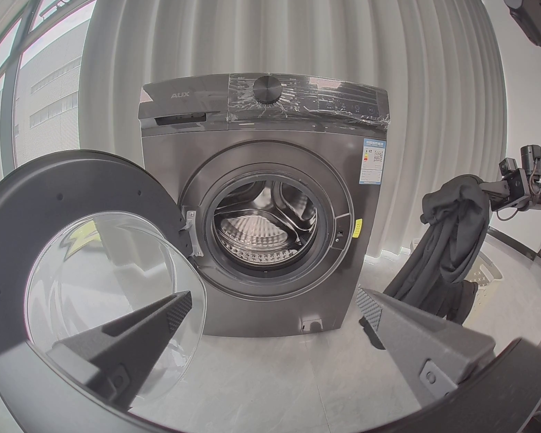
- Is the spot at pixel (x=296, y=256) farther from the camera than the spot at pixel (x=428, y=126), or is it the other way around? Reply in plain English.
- The spot at pixel (x=428, y=126) lies farther out.
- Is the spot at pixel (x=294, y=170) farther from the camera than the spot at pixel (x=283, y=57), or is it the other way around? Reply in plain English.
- The spot at pixel (x=283, y=57) lies farther out.
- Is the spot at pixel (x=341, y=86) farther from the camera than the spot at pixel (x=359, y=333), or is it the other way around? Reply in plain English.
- The spot at pixel (x=359, y=333) lies farther out.
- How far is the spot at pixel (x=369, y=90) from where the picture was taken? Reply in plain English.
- 32.0 cm, roughly.
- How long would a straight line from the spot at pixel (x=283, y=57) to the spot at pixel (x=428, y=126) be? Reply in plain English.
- Around 89.9 cm.
